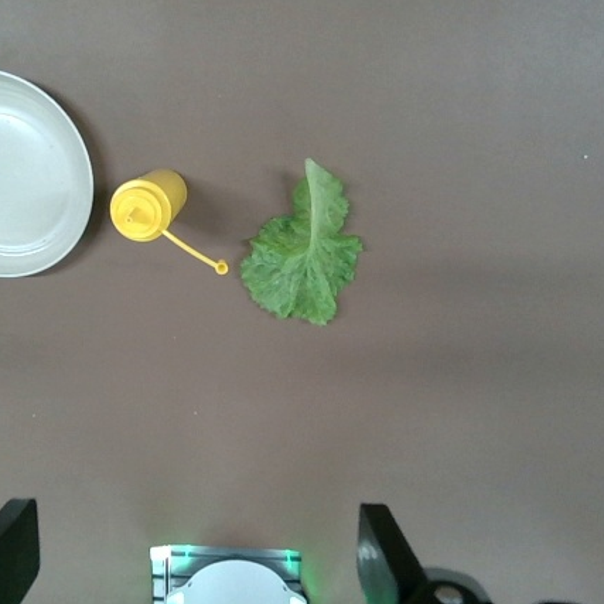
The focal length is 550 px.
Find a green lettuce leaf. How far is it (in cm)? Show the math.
Location: (300, 263)
Edge pixels: (270, 310), (346, 199)
Span in the image = sqrt((346 - 270)**2 + (310 - 199)**2) = 135 px
Real span ~ 13.8 cm
Distance from the camera = focal length * real span / span in the image = 550 * 13.8 / 135 = 56.2 cm
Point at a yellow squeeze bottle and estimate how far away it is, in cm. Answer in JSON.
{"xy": [146, 204], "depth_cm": 40.9}
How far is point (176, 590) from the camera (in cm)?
72.4
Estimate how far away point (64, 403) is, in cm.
64.1
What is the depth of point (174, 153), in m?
0.54
